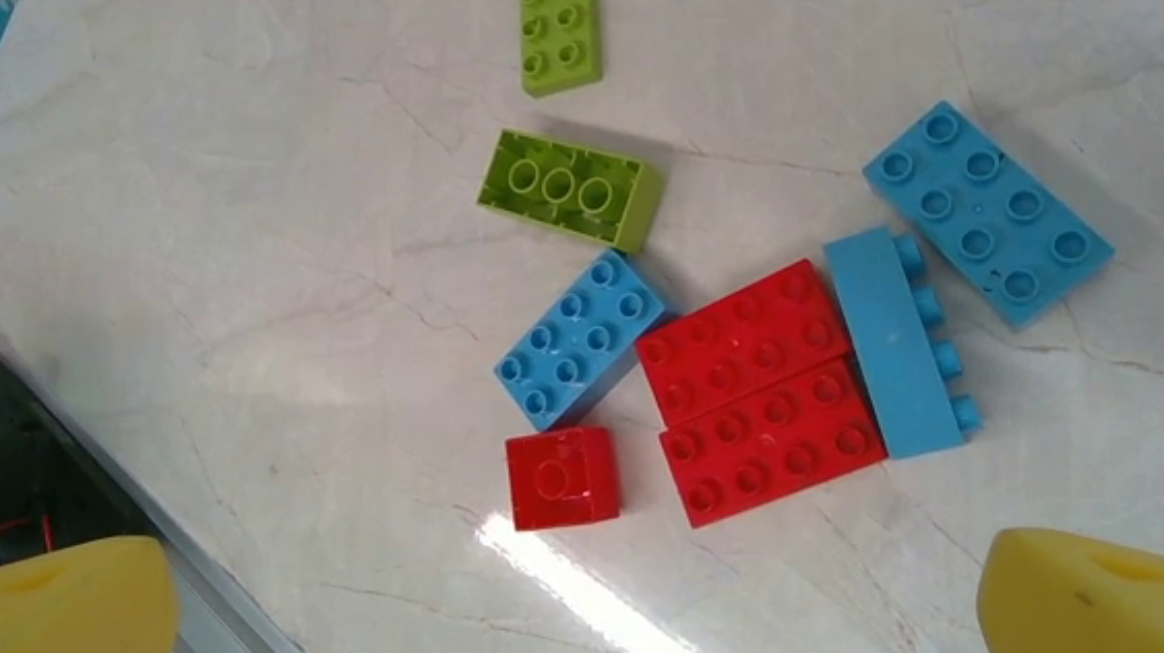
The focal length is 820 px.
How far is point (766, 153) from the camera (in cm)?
28.4
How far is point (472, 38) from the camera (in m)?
0.358
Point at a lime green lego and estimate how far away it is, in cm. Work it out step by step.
Location: (600, 195)
Edge pixels: (560, 227), (584, 148)
Span in pixels = sqrt((584 - 560)^2 + (227 - 148)^2) = 83 px
True span ≈ 3.1 cm
Depth = focal length * true span / span in pixels = 820 * 3.1 / 83 = 30.6 cm
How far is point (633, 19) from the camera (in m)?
0.320
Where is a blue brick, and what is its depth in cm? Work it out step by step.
Location: (1009, 236)
Edge pixels: (905, 131), (1066, 292)
Span in pixels = sqrt((1066 - 905)^2 + (292 - 131)^2) = 228 px
True span ≈ 6.3 cm
Depth = focal length * true span / span in pixels = 820 * 6.3 / 228 = 22.7 cm
